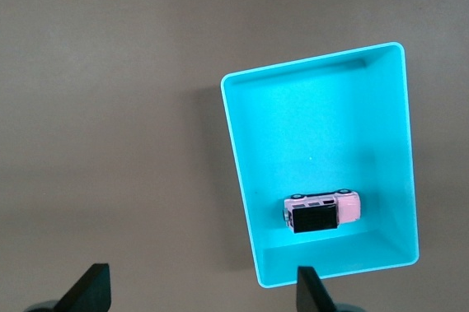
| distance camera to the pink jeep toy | 495 mm |
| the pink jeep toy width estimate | 58 mm |
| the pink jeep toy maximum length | 123 mm |
